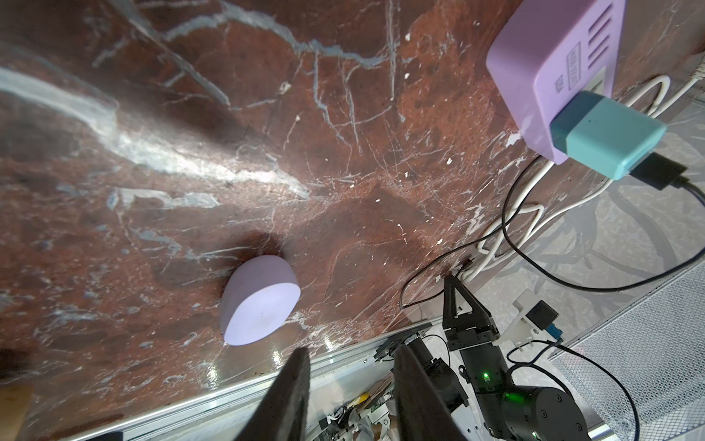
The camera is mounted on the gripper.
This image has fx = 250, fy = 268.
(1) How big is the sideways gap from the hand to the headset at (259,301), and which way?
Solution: Left by 0.051 m.
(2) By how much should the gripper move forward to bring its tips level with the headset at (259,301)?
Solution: 0.041 m.
